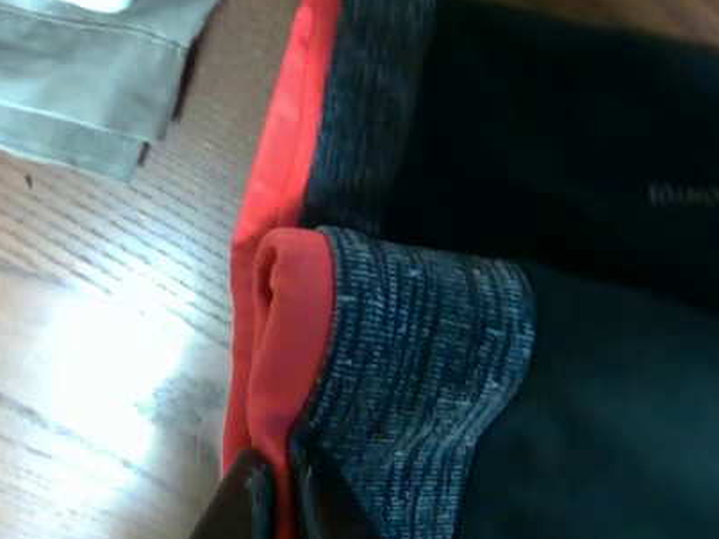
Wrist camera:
The surface at (72, 514) closer than the surface at (239, 25)? Return a boolean.

false

What's the additional depth of the surface at (56, 480) compared with the surface at (266, 45) in inches?

I'd say 1.5 in.

depth from camera for the surface at (673, 77)
Measure in inches.

About 10.1 in from the camera.

So how far away from us is the surface at (59, 256) in this picture in inches?

Looks like 9.4 in.

Give me the direct distance from the surface at (72, 514) to the surface at (59, 256). Measure in inches.

Estimated: 5.4 in.

